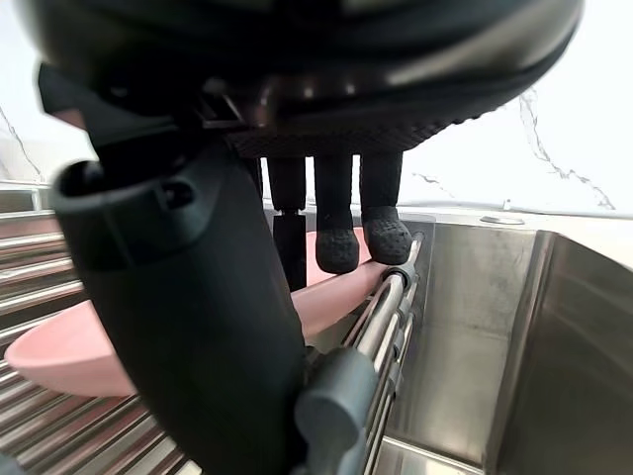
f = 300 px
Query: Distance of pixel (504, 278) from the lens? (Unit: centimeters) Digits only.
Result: 20.5
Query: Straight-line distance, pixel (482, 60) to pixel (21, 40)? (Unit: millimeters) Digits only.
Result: 911
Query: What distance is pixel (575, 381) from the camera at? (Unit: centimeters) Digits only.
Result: 15.3
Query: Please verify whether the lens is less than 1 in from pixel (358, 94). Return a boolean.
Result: false
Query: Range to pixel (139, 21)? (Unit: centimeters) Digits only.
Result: 3.9
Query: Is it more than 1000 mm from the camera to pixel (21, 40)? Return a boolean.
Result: false
